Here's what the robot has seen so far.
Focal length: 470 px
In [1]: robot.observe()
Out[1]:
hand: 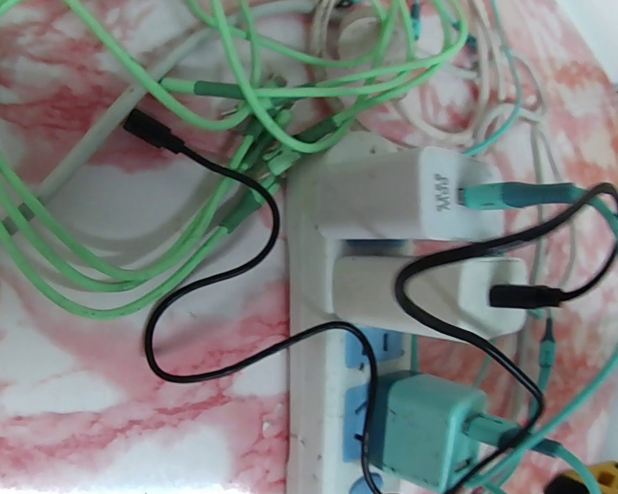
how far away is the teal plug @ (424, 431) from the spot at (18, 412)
Roughly 14.7cm.
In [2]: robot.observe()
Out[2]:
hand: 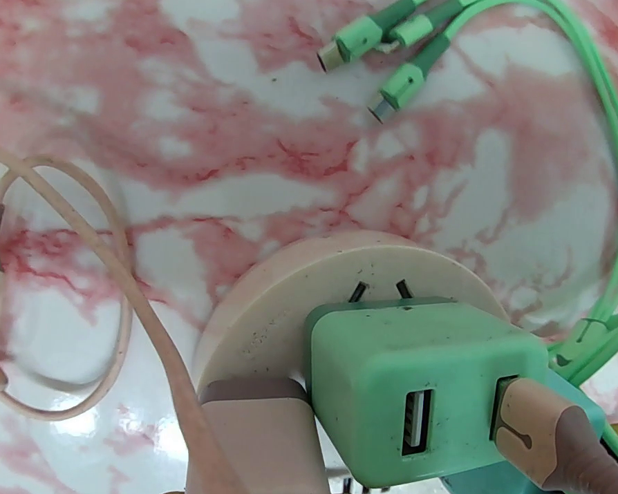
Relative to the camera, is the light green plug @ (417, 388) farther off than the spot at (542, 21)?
No.
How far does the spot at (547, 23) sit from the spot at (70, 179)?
Roughly 17.9cm.
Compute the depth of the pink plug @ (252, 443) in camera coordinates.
Roughly 8.2cm.
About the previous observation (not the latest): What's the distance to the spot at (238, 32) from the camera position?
Roughly 17.7cm.
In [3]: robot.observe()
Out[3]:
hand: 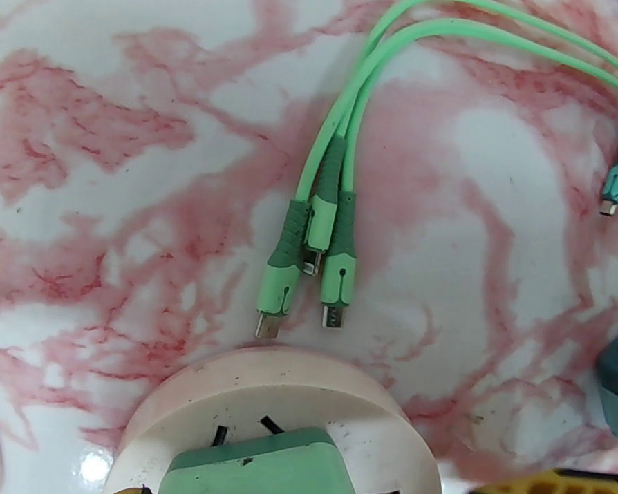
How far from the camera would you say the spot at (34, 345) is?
Roughly 12.3cm.
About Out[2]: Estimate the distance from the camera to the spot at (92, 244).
Roughly 12.8cm.
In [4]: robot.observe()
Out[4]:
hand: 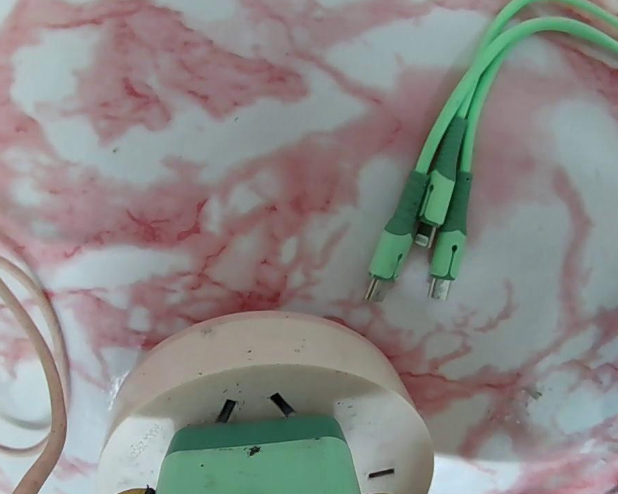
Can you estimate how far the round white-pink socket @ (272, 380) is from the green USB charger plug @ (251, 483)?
Roughly 3.0cm.
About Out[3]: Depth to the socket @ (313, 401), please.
Roughly 10.6cm.
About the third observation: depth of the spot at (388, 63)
Roughly 13.2cm.
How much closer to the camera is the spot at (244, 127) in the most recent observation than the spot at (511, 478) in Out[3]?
3.2cm.
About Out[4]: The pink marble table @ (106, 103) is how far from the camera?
Roughly 12.1cm.
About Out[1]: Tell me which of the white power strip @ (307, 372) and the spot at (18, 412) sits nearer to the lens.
The spot at (18, 412).
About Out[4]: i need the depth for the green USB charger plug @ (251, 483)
Roughly 7.8cm.
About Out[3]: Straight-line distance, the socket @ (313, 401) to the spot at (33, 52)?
Roughly 12.8cm.
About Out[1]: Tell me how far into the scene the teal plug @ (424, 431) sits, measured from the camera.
Roughly 16.0cm.
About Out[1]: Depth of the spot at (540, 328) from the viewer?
Roughly 35.5cm.
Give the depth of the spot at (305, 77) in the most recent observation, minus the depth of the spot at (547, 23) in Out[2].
-2.4cm.
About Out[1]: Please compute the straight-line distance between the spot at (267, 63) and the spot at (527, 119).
Roughly 25.7cm.
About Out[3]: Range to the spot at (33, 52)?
Roughly 11.4cm.
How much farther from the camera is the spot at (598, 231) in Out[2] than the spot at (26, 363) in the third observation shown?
4.3cm.
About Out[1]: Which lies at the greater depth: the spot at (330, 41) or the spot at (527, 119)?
The spot at (527, 119).
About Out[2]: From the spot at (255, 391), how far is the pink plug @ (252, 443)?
Roughly 2.2cm.
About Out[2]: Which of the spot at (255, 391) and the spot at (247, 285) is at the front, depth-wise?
The spot at (255, 391).
